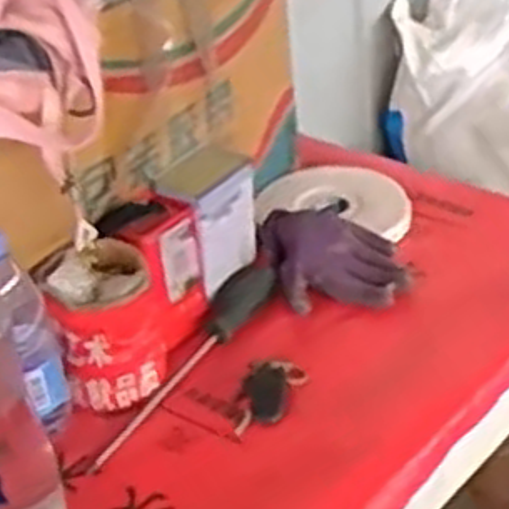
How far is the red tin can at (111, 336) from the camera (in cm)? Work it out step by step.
Edge pixels: (71, 248), (124, 411)
True span ≈ 15.2 cm
Span in the image = √((124 - 71)² + (411 - 248)²) = 171 px
Focal length ≈ 1160 px
Distance from the camera = focal length × true span / span in the image = 1160 × 15.2 / 171 = 103.1 cm
